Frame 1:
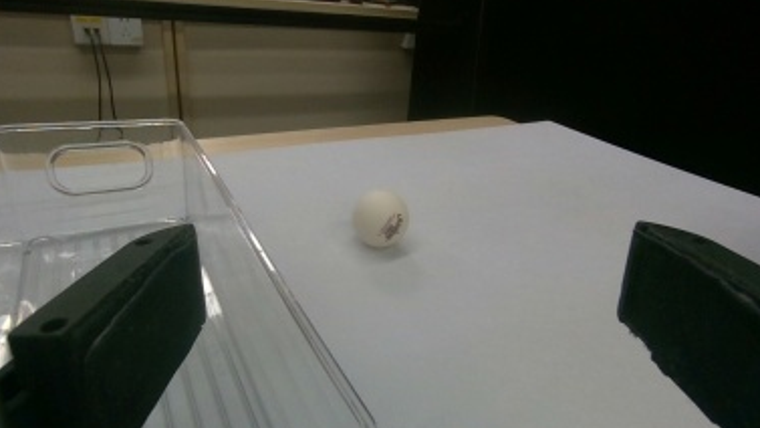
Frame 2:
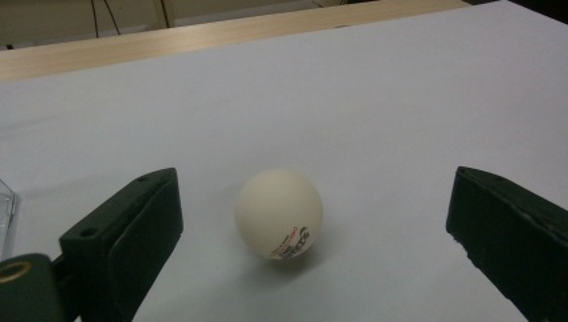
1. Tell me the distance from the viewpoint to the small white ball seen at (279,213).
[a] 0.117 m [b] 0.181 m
[a]
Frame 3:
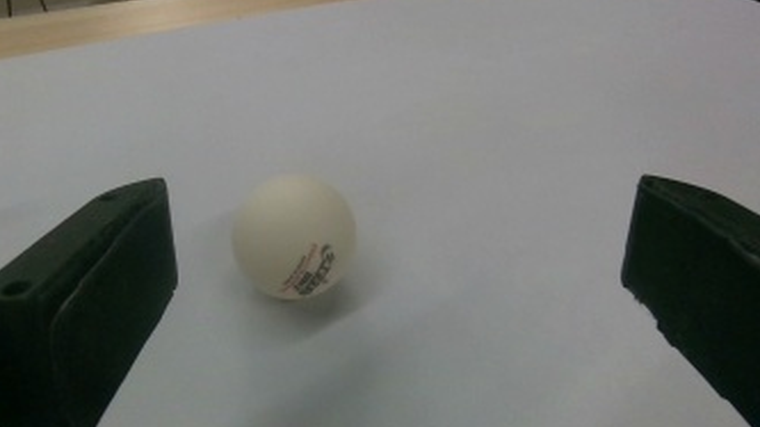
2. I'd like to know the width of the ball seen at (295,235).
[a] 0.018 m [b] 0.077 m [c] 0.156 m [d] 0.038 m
[d]
